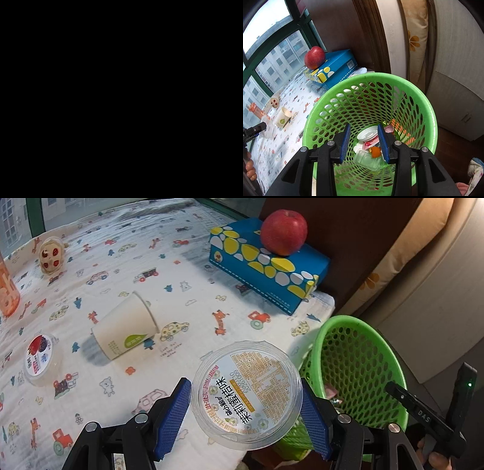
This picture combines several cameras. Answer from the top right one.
Question: Which one is more distant from the lens: point (332, 134) or the white lid at (367, 133)?
Answer: Ranking point (332, 134) and the white lid at (367, 133) by depth, the farther comes out as the white lid at (367, 133).

Question: Which of the two, point (432, 93) or the green basket at (430, 111), is further from the camera?
Answer: Ranking point (432, 93) and the green basket at (430, 111) by depth, the farther comes out as point (432, 93).

Question: Compare point (395, 38) with point (333, 79): which one is closer to the camera?
Answer: Of point (395, 38) and point (333, 79), the lower depth value goes to point (333, 79).

Question: Am I right that point (403, 65) is closer to the camera than point (342, 149), or not? True or false?
Answer: False.

Question: Along the viewing direction, how far away is point (354, 89)?
Answer: Point (354, 89) is at a depth of 25.7 centimetres.

Question: What is the direct line distance between the green basket at (430, 111) and the white lid at (367, 133)?
Answer: distance from the green basket at (430, 111) to the white lid at (367, 133) is roughly 28.3 centimetres

